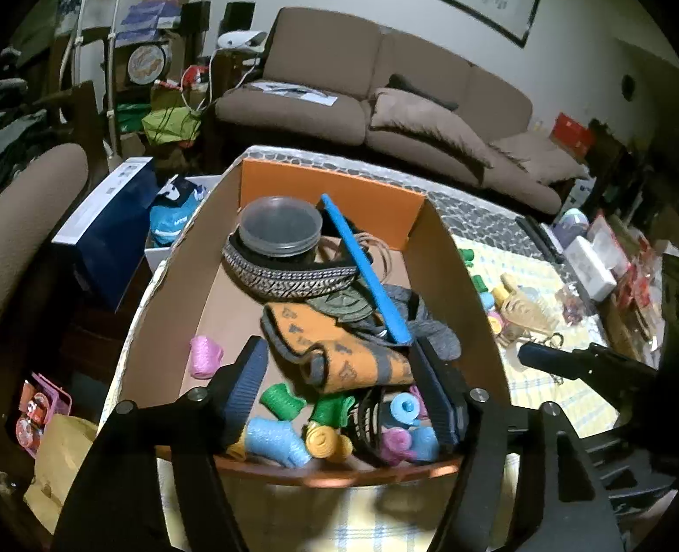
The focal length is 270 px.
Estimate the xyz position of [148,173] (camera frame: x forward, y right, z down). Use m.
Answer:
(0.623, -0.581, -0.309)

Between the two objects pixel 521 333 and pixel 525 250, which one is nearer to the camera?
pixel 521 333

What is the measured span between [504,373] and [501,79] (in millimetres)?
1988

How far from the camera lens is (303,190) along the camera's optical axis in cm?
31.0

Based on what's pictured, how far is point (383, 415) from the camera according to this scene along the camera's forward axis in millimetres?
203

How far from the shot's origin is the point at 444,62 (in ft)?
3.738

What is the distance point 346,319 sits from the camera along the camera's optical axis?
23.6cm

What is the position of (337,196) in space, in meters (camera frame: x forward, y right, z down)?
(0.318, -0.003, -0.097)

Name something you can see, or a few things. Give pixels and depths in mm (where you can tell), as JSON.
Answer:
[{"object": "open cardboard box", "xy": [174, 292], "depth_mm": 170}, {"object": "brown sofa", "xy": [421, 62], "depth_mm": 1138}, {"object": "patterned band", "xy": [292, 280]}, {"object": "long blue stick", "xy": [365, 269], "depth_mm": 254}, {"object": "orange-and-grey folded cloth", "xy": [341, 352], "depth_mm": 171}, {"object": "lidded jar", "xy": [278, 225], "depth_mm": 248}]

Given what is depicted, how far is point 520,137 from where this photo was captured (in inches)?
52.35

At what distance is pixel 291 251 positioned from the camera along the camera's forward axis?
0.783ft

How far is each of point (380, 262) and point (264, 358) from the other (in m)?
0.260

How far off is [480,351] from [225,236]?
0.929ft

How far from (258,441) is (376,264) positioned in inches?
10.04

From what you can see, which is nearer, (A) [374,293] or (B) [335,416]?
(B) [335,416]

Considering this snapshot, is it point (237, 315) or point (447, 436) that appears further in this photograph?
point (237, 315)

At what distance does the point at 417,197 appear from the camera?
31.9 cm

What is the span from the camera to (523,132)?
1.364 metres
